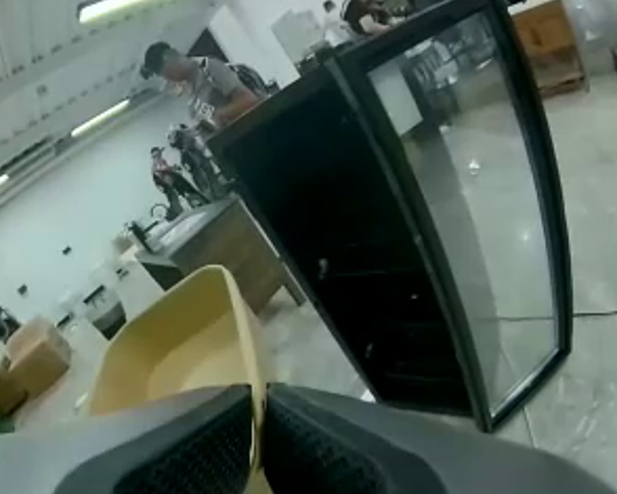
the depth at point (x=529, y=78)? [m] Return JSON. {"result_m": 0.52}
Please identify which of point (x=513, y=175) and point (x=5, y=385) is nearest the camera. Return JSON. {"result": "point (x=513, y=175)"}
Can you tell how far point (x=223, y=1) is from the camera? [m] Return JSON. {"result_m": 3.42}
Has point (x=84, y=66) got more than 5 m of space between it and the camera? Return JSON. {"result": false}
